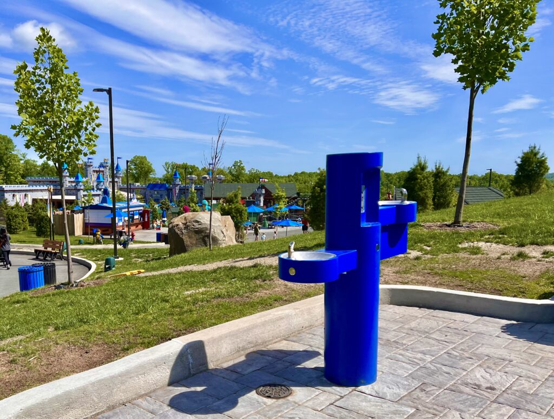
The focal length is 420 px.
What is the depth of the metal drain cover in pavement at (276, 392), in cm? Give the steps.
Endpoints: (255, 391), (292, 391)
Physical span ≈ 35.0 cm
Apparent span = 292 - 255 = 37 px
Distance from the camera = focal length · physical span / apparent span = 420 · 35.0 / 37 = 397.3 cm
